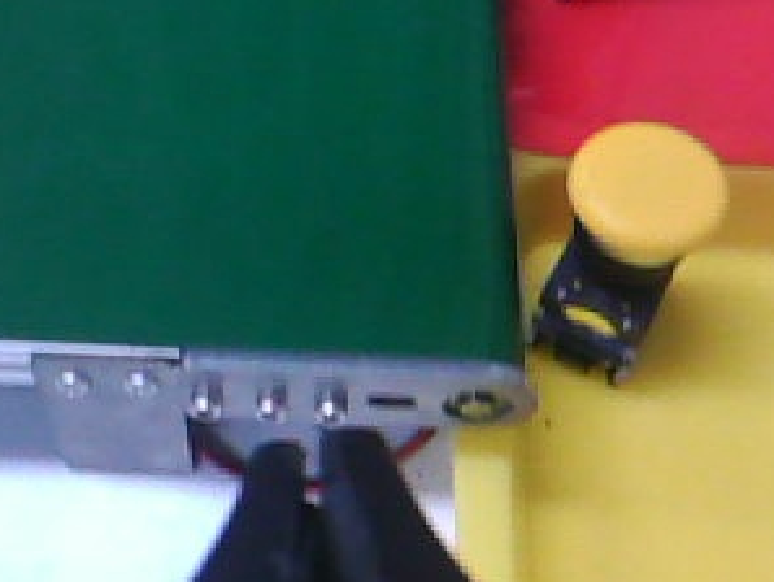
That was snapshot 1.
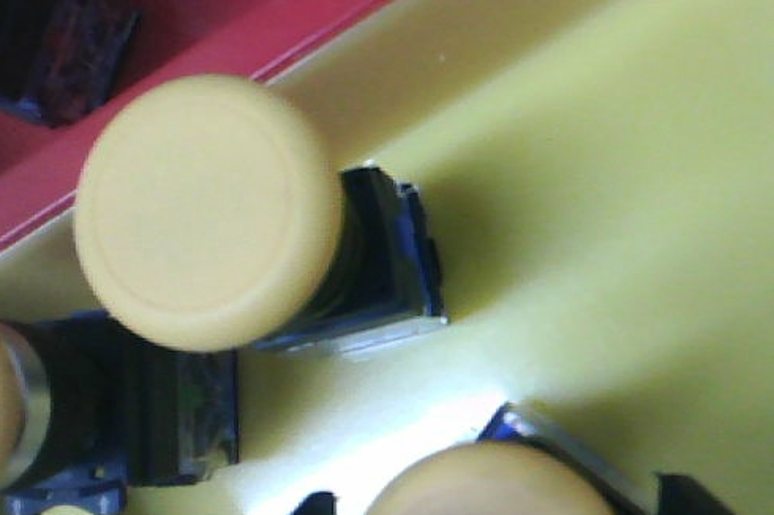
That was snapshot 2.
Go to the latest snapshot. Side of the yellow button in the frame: left.
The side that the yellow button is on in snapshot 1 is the right.
